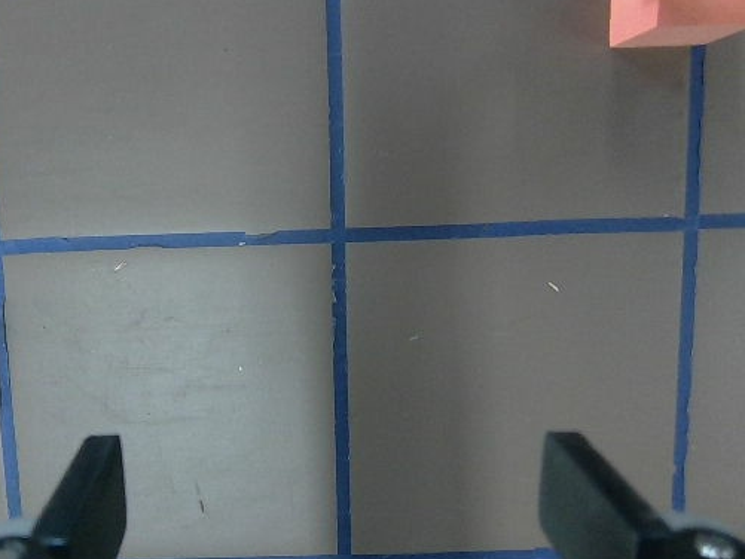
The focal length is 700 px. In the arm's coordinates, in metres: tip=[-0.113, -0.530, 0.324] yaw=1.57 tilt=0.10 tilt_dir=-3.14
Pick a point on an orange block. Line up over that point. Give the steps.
Orange block: pixel (683, 6)
Where the gripper would land: (309, 285)
Offset right in the image ≈ 0.216 m
Offset up in the image ≈ 0.166 m
Image right, in the arm's axes = (cos(yaw), sin(yaw)) = (cos(1.57), sin(1.57)) = (0.001, 1.000)
Image up, in the arm's axes = (-sin(yaw), cos(yaw)) = (-1.000, 0.001)
Move = offset right × image right + offset up × image up = 0.216 × (0.001, 1.000) + 0.166 × (-1.000, 0.001) = (-0.166, 0.216) m
New position = tip + move = (-0.113, -0.530) + (-0.166, 0.216) = (-0.279, -0.314) m
Length of the move = √((-0.166)² + 0.216²) = 0.272 m
Lined up already (within 0.02 m)? 0.272 ≥ 0.02, so no
